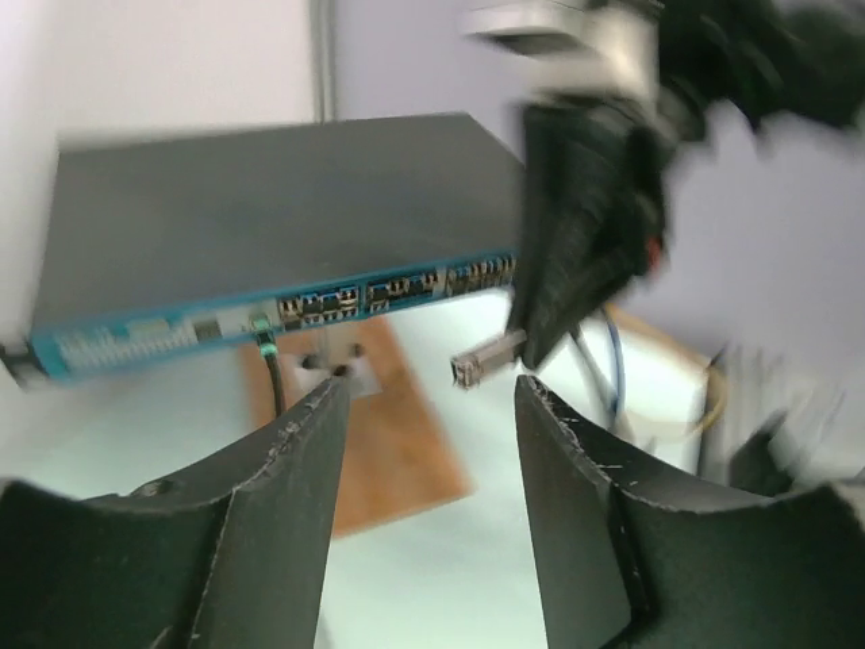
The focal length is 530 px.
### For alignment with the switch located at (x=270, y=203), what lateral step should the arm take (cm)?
left by 14.2 cm

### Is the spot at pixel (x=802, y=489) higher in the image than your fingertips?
no

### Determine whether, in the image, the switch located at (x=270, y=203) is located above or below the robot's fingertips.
above

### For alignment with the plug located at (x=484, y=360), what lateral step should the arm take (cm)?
right by 2.4 cm

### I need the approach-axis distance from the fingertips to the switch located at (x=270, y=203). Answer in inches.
approximately 11.6 in

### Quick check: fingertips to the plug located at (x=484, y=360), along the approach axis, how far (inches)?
approximately 2.6 in

